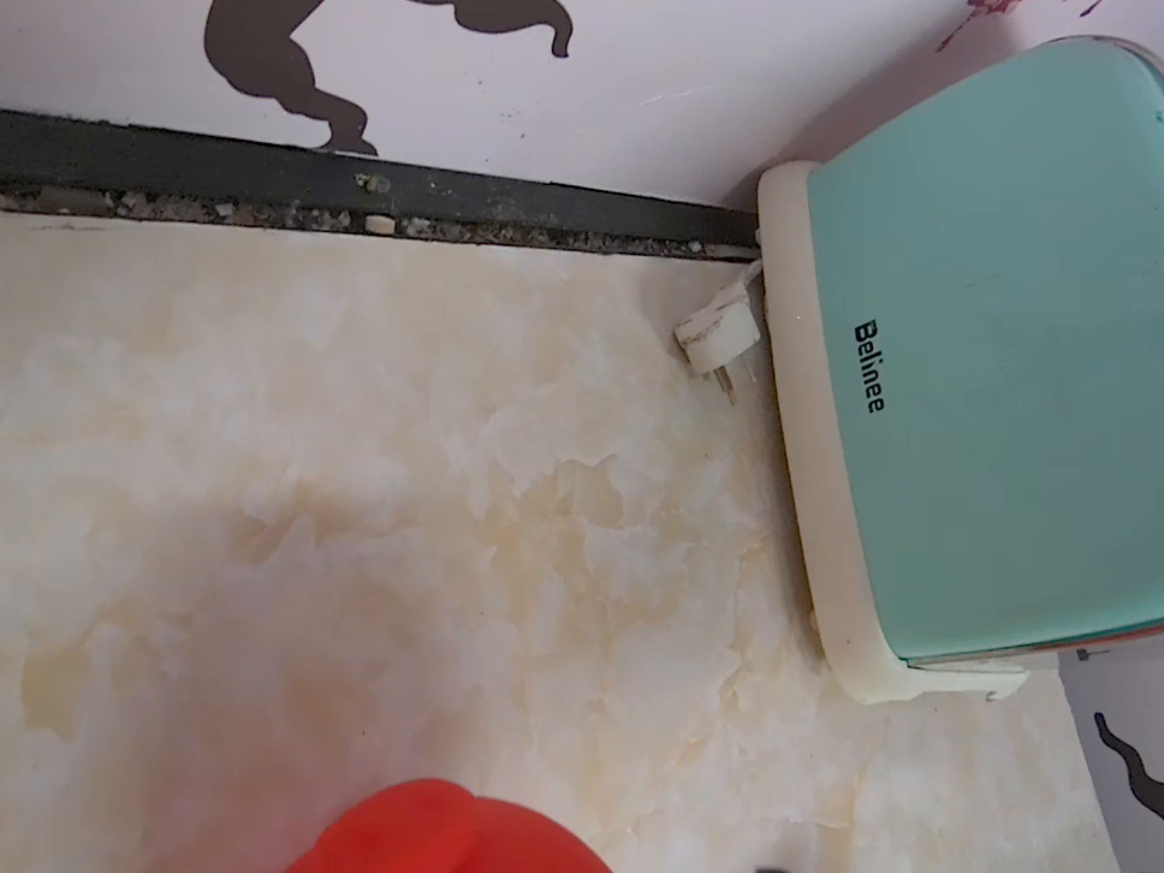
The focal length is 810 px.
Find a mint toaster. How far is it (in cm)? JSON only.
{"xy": [1035, 362], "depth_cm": 33.9}
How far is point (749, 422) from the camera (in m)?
0.416
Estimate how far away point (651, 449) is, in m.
0.362
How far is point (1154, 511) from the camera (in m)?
0.301
